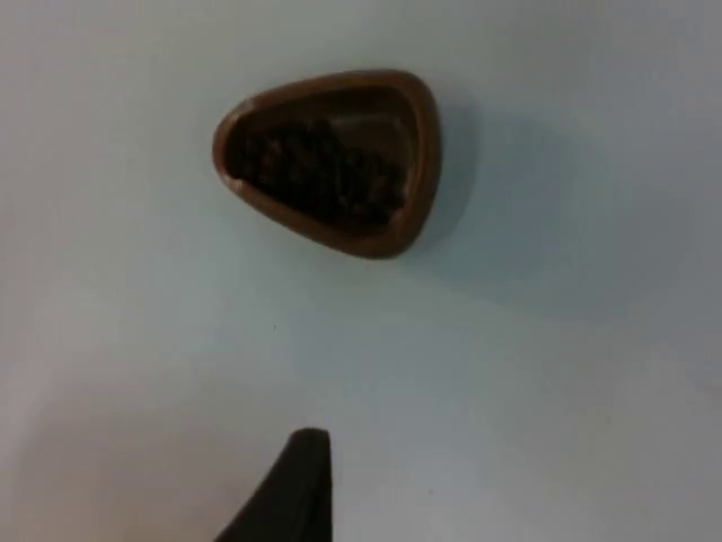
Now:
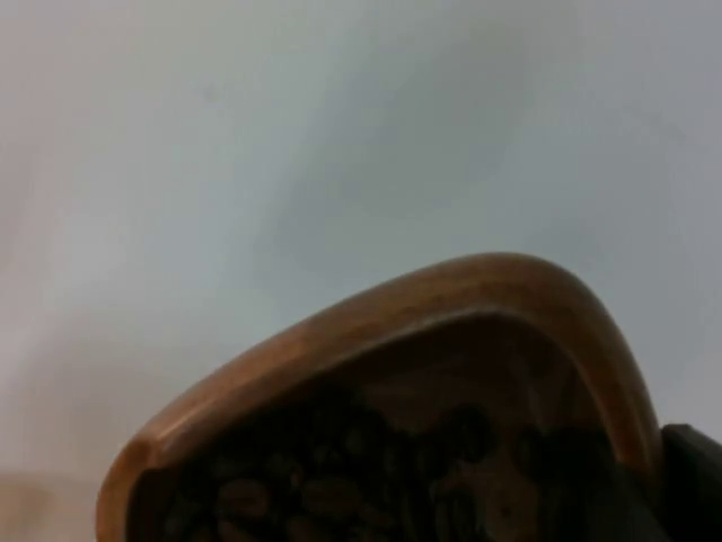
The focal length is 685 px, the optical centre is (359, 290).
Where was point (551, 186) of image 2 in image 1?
out of view
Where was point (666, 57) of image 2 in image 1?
out of view
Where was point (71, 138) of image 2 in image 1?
[185, 226]
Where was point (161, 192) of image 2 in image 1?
[288, 279]
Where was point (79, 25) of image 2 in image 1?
[183, 97]
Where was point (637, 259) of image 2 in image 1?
out of view
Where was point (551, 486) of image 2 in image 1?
on the gripper
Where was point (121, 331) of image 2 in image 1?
[255, 441]
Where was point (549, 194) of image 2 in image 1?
out of view
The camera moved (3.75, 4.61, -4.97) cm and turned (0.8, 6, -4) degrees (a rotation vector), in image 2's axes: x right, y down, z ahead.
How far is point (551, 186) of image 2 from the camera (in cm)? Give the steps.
Same point in image 1: out of view, so can't triangulate
Depth by eye ≈ 34.9 cm
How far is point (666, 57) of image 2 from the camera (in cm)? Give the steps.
Same point in image 1: out of view, so can't triangulate
Depth by eye ≈ 35.2 cm
